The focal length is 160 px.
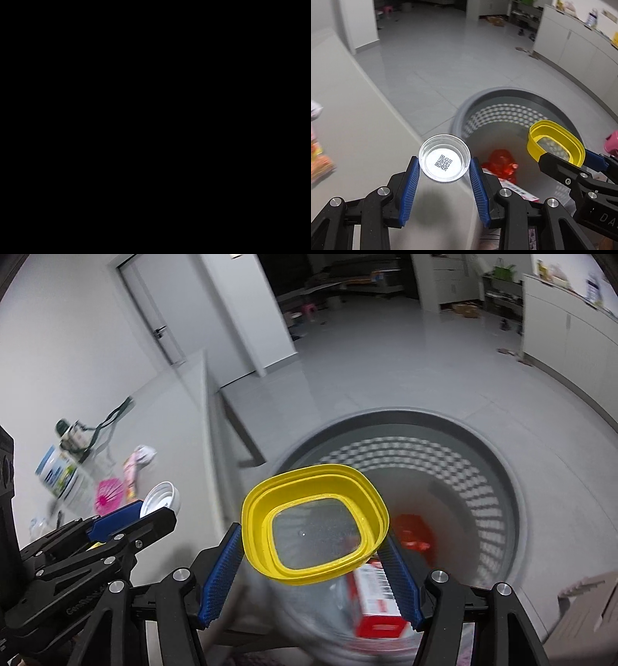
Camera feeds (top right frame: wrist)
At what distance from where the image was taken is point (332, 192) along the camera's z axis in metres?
0.131

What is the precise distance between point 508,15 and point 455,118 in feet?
13.739

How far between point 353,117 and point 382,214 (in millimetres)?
198

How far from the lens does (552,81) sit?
1.768m

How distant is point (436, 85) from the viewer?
55.84 inches

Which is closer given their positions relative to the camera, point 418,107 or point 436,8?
point 418,107

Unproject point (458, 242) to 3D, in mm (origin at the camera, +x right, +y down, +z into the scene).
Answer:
(-2, 115, 130)

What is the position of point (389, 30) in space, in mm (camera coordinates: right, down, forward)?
(-1244, -1627, 2254)

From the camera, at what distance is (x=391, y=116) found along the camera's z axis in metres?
0.214

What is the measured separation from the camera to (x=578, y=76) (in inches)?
68.98

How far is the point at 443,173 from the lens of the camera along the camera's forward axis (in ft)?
0.391

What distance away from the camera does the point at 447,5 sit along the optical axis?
141.65 inches

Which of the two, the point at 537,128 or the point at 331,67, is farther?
the point at 331,67

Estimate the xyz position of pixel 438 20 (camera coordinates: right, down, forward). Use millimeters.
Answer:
(-470, -2054, 2720)

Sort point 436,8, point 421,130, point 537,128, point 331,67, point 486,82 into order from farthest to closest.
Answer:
point 436,8
point 486,82
point 421,130
point 331,67
point 537,128

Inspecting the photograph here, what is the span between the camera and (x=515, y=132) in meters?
0.398

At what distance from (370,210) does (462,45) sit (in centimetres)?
224.6

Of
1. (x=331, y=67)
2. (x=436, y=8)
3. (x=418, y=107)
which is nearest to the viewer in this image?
(x=331, y=67)

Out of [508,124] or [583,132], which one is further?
[583,132]

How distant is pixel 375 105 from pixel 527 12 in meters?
4.074

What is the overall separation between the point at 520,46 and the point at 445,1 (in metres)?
2.582

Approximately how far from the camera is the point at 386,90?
1306mm

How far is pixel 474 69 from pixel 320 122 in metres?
1.622
